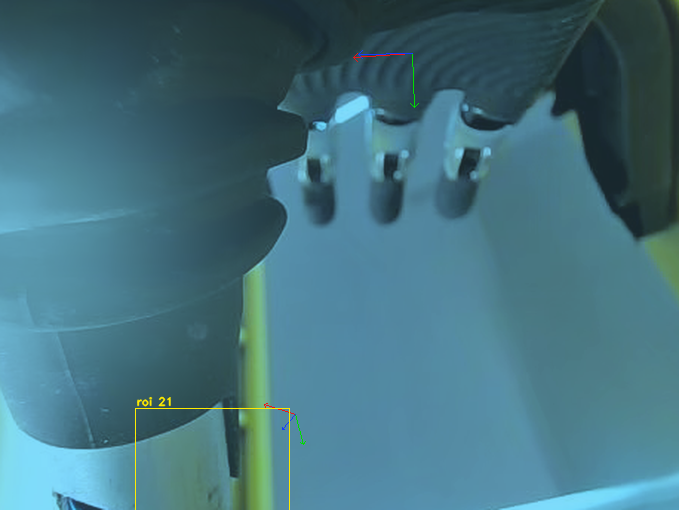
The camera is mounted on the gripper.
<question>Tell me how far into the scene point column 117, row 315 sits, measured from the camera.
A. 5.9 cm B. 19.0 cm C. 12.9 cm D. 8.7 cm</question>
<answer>A.</answer>
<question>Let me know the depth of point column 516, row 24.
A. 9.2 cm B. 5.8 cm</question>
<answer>A.</answer>
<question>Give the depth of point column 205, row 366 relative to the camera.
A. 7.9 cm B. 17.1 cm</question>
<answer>A.</answer>
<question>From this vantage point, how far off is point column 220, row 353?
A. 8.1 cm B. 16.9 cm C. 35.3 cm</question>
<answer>A.</answer>
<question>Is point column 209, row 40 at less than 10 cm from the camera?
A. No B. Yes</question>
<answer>B.</answer>
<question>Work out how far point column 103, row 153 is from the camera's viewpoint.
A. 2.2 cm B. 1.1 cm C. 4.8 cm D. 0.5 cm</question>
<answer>C.</answer>
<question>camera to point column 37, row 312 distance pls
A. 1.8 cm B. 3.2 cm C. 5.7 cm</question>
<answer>C.</answer>
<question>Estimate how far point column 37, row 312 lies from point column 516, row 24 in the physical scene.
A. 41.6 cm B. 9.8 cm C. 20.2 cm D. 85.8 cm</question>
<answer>B.</answer>
